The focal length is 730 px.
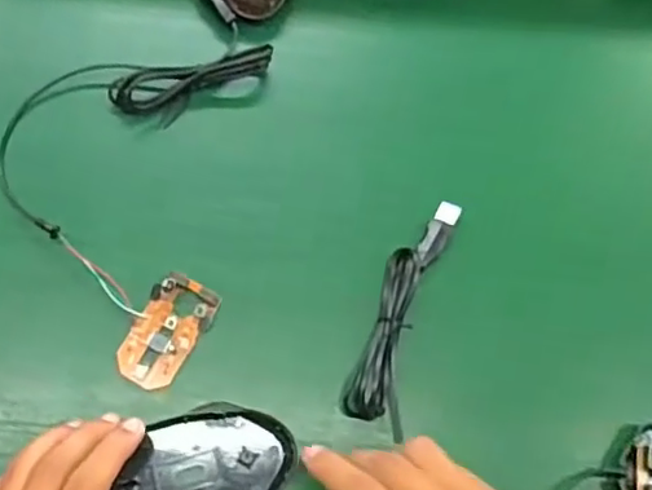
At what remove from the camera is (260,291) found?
0.455 m

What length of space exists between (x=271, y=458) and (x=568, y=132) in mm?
473

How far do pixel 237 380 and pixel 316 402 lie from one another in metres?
0.048

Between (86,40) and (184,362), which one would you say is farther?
(86,40)

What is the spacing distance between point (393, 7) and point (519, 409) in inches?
16.06

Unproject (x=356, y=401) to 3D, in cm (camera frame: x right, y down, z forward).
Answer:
(1.6, 8.8, 41.6)

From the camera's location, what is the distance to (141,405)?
40.2 centimetres

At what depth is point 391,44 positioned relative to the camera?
0.736 m

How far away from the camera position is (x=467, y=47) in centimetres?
73.3

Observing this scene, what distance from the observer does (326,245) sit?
0.469 meters

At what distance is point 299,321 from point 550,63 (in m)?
0.406

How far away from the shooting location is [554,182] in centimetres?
75.1

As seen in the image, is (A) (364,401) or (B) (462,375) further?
(B) (462,375)

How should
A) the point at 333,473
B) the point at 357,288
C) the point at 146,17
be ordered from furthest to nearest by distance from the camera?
1. the point at 146,17
2. the point at 357,288
3. the point at 333,473

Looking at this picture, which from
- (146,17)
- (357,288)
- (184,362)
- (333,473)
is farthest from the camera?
(146,17)

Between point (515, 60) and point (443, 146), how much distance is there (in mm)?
103

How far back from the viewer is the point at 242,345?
0.441 m

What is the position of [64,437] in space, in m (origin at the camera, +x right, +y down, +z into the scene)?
(-0.137, 0.101, 0.365)

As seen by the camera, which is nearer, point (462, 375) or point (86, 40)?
point (86, 40)

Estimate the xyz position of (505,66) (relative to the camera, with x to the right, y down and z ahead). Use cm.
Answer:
(16.4, -16.7, 73.5)

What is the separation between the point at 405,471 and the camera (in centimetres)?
35.6

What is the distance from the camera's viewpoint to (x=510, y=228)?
30.49 inches

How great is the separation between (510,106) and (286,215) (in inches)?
14.11
